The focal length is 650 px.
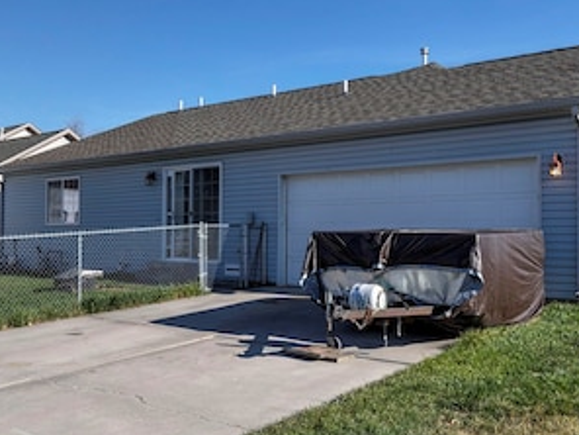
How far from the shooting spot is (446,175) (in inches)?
404

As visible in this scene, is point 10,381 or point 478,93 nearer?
point 10,381

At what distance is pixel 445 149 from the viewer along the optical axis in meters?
10.2

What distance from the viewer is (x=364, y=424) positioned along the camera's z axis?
174 inches

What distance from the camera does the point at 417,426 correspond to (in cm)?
437

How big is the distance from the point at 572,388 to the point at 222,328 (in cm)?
447

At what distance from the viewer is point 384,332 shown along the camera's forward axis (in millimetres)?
7417

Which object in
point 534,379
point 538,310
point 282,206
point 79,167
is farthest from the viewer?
point 79,167

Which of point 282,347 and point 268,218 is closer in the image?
point 282,347

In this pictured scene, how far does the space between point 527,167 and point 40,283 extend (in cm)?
1040

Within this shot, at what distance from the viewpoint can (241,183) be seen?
13094mm

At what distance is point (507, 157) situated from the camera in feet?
31.3

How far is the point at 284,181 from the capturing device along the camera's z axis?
1243 cm

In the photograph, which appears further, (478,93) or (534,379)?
(478,93)

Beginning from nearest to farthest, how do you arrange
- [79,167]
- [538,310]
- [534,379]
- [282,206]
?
[534,379] < [538,310] < [282,206] < [79,167]

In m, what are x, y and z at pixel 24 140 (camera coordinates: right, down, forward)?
(-11.30, -3.29, 27.65)

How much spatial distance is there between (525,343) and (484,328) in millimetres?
769

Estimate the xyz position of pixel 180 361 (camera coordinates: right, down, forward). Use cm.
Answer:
(-109, 145, 655)

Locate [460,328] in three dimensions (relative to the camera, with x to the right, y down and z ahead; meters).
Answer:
(1.96, 1.26, 7.40)

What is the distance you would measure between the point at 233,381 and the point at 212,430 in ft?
4.26

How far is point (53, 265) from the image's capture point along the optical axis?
16.9m

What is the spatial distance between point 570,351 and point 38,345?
5761 mm

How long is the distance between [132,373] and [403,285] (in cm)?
315
